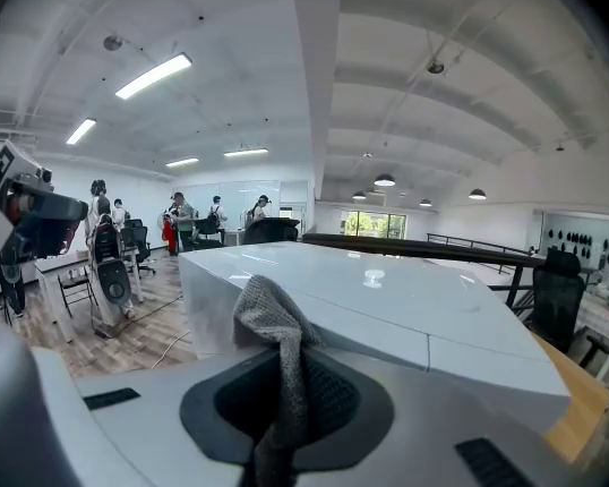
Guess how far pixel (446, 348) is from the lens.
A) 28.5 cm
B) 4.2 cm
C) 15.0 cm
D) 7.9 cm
D
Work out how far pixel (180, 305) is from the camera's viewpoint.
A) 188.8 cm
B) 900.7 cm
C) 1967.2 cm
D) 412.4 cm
A
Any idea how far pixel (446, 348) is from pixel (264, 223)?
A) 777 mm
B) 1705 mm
A
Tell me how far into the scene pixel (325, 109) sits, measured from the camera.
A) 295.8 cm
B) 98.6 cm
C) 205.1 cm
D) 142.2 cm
D
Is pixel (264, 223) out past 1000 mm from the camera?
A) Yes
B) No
B
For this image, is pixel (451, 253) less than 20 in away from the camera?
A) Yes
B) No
B
